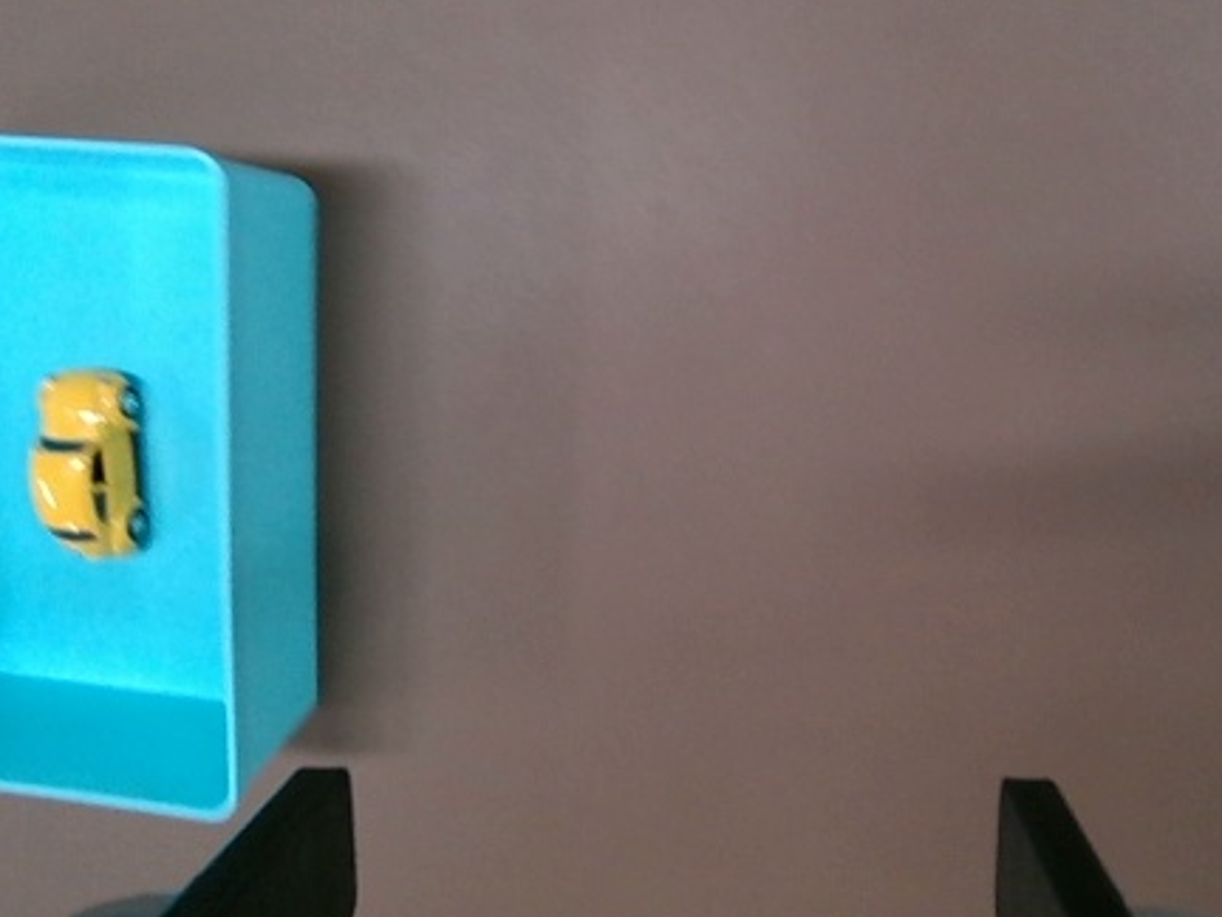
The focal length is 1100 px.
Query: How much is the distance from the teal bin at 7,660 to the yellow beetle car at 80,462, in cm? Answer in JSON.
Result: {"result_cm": 16.5}
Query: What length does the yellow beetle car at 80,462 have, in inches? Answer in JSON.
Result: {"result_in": 4.1}
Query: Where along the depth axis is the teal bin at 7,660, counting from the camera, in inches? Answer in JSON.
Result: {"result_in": 25.4}
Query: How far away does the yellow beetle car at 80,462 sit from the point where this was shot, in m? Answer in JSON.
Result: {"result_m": 0.575}
